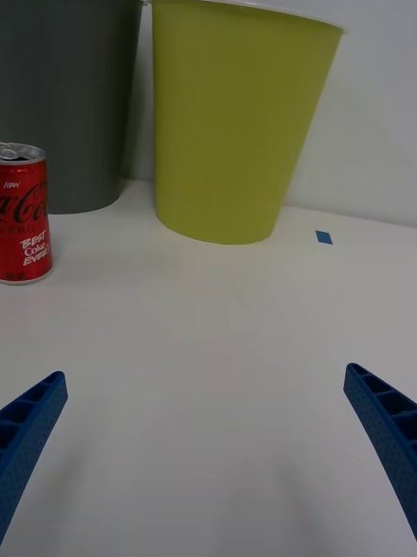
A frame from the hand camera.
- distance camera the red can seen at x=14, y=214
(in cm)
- around 27.8 cm
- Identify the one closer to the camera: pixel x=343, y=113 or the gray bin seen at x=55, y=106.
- the gray bin seen at x=55, y=106
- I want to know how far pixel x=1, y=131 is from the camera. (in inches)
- around 15.3 in
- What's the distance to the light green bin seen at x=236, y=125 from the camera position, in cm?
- around 36.1 cm
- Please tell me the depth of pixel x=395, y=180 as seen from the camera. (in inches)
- around 22.2 in
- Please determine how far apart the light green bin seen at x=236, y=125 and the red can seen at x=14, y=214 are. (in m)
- around 0.216 m
